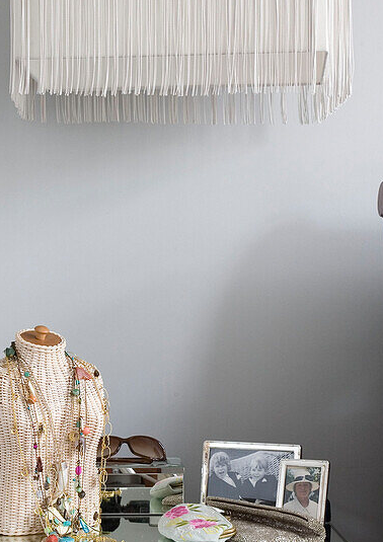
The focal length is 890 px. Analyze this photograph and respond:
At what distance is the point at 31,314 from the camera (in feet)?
6.04

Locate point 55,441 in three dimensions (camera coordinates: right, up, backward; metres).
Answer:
(-0.22, -0.28, -1.43)

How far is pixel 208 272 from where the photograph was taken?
6.12ft

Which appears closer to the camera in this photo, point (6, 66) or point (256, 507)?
point (256, 507)

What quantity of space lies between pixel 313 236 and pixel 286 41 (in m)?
0.43

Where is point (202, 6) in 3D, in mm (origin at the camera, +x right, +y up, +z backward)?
(19, 461, -1625)

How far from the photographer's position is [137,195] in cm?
187

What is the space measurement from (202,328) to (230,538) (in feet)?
1.86

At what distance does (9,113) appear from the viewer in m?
1.87

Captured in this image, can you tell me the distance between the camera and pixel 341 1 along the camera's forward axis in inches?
64.4

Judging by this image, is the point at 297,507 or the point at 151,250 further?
the point at 151,250

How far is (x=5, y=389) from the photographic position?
1419 mm

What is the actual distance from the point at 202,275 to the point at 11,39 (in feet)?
1.92

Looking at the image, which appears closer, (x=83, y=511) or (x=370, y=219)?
(x=83, y=511)

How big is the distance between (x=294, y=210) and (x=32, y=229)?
545 mm

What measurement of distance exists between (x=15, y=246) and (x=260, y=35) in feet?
2.13

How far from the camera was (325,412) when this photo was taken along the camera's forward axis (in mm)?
1839

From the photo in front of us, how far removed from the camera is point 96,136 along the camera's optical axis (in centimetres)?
188

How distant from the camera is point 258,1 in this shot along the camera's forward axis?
63.9 inches

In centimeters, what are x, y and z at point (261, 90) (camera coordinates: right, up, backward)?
(13, 34, -173)

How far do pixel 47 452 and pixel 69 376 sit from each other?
0.44 feet
